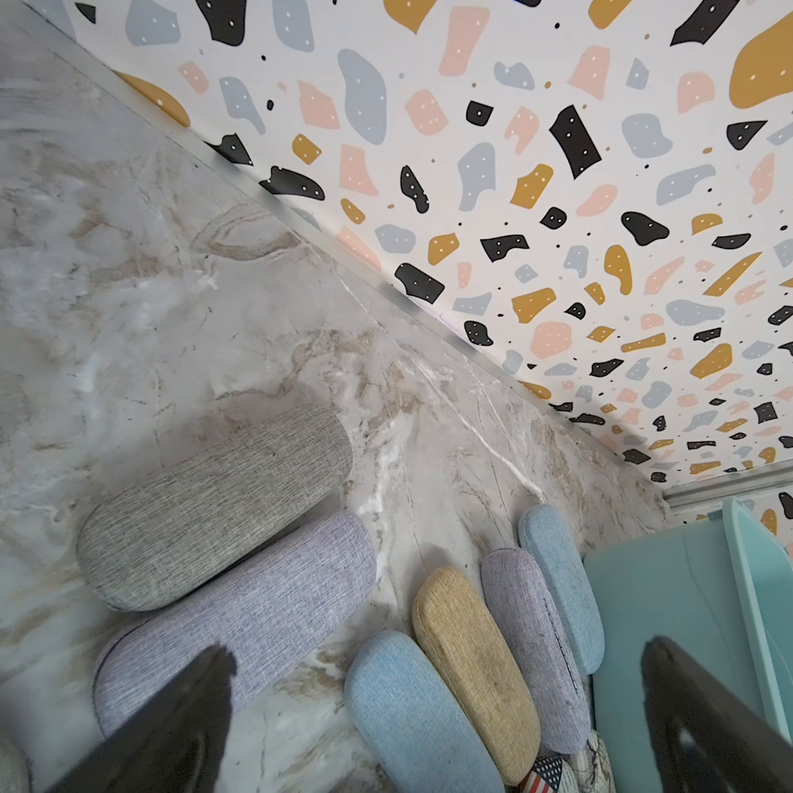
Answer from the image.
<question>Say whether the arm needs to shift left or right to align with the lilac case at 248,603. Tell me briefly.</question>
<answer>Left, no doubt.</answer>
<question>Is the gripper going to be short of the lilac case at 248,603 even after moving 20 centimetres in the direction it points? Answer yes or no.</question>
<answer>No</answer>
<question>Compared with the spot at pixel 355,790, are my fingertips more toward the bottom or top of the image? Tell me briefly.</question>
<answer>The fingertips are closer to the top edge than the spot at pixel 355,790.</answer>
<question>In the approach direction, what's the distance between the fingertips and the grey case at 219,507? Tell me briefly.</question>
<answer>12.8 centimetres ahead.</answer>
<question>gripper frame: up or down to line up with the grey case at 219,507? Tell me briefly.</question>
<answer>Move the gripper down.</answer>
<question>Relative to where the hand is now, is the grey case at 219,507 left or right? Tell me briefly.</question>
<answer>My answer: left.</answer>
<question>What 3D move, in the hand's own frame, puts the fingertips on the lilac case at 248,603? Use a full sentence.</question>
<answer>The gripper should go 9.7 centimetres left, 9.9 centimetres down and 10.3 centimetres forward.</answer>
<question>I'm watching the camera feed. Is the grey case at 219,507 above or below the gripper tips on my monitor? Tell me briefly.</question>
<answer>In the photo, the grey case at 219,507 is above the gripper tips.</answer>
